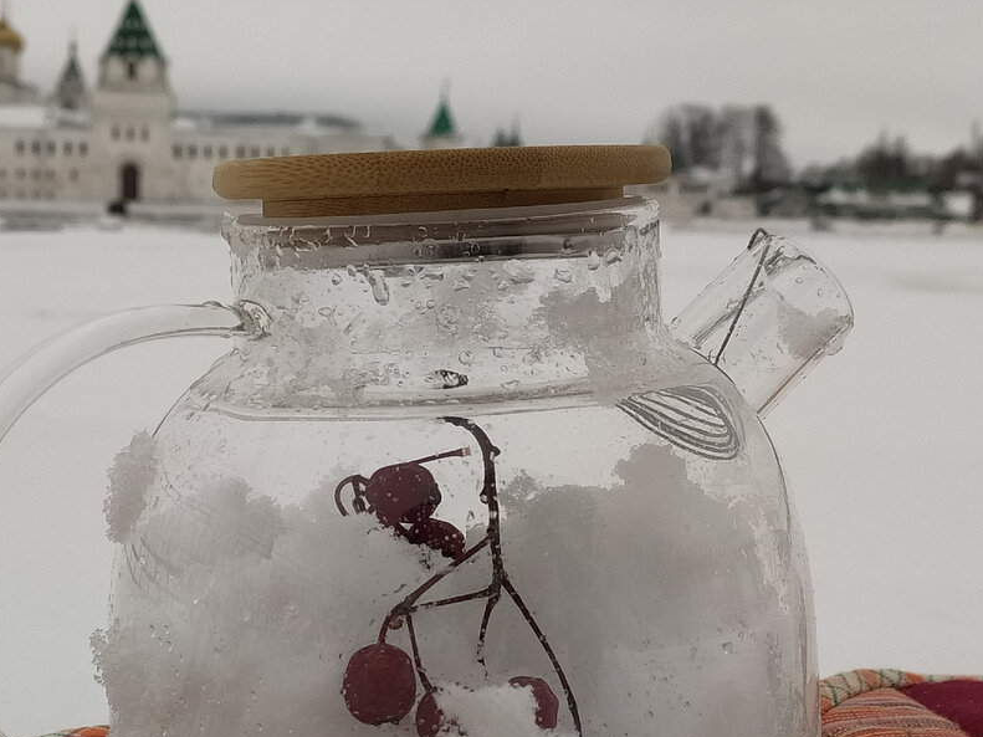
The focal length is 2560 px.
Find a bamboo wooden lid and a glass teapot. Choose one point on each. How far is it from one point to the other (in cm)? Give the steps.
Bamboo wooden lid: at (438, 180), depth ~ 51.3 cm
Glass teapot: at (446, 593), depth ~ 51.7 cm
Offset in the image plane ~ 8.3 cm
Depth offset = 51.7 - 51.3 = 0.4 cm
Distance = sqrt(offset in the image plane**2 + depth offset**2) = sqrt(8.3**2 + 0.4**2) = 8.3 cm
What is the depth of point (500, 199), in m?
0.526
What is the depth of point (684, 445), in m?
0.554
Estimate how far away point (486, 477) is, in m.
0.526
